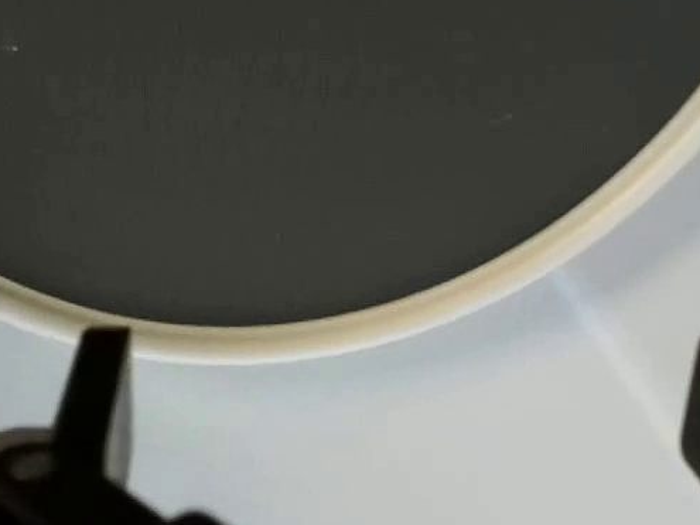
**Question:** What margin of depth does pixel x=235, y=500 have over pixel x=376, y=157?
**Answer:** Pixel x=235, y=500 sits 0.118 metres further back.

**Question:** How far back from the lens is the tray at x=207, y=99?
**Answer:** Around 0.425 metres.

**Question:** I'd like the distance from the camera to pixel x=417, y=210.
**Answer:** Roughly 0.473 metres.

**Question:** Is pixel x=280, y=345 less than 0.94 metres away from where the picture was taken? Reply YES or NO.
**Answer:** YES

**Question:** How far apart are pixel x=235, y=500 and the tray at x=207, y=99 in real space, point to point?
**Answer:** Best guess: 0.249 metres.

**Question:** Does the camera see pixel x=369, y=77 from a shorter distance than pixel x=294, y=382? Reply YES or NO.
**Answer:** YES

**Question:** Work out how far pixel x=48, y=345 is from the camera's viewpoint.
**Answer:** Estimated at 0.492 metres.

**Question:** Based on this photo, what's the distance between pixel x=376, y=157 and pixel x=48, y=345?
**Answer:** Close to 0.183 metres.

